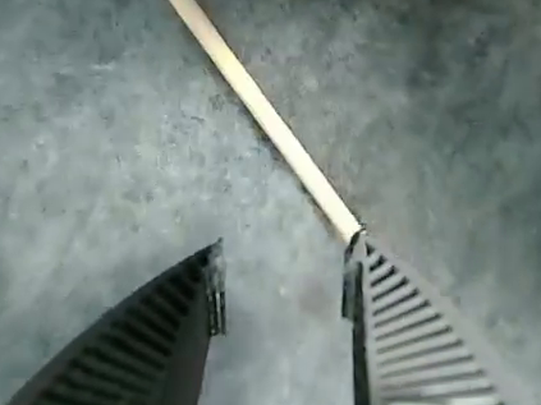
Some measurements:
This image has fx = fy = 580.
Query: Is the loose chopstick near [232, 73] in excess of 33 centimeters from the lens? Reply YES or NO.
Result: NO
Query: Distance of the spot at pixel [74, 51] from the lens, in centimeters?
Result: ~16.3 centimeters
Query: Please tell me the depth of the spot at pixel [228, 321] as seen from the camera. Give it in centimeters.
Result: ~16.8 centimeters
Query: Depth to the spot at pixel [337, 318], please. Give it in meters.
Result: ~0.162 meters
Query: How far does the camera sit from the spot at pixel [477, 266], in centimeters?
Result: ~15.4 centimeters
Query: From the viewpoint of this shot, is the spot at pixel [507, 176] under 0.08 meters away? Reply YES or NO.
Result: NO
